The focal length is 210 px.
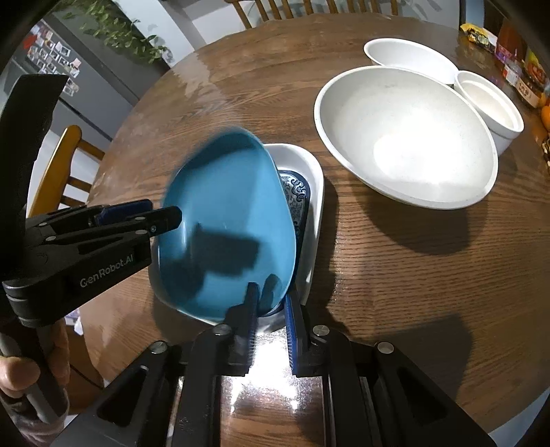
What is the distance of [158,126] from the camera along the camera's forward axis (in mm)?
298

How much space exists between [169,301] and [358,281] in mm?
144

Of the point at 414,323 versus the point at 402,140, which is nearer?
the point at 414,323

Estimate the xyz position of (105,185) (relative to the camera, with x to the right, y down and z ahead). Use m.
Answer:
(-0.327, -0.096, 0.309)

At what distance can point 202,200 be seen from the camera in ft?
0.563

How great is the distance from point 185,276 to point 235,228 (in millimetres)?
57

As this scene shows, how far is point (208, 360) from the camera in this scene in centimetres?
6.0

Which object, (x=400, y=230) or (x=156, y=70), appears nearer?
(x=400, y=230)

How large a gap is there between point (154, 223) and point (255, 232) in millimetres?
71

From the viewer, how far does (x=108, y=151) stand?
366 mm

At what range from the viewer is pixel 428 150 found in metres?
0.136

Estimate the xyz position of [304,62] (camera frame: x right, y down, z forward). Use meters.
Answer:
(0.046, -0.256, 0.236)

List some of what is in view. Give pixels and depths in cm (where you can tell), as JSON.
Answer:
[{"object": "large white bowl", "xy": [405, 137], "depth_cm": 14.7}, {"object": "white square dish", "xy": [315, 193], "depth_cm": 14.4}, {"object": "small white bowl", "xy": [488, 103]}, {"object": "blue-and-white patterned dish", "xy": [296, 193], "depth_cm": 15.9}, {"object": "blue square plate", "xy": [227, 213], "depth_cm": 16.0}]

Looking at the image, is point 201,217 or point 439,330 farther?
point 201,217

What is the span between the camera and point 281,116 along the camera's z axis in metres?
0.207

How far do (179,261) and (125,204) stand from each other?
6.8 cm

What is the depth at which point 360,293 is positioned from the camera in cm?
13.4

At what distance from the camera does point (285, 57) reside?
255 millimetres
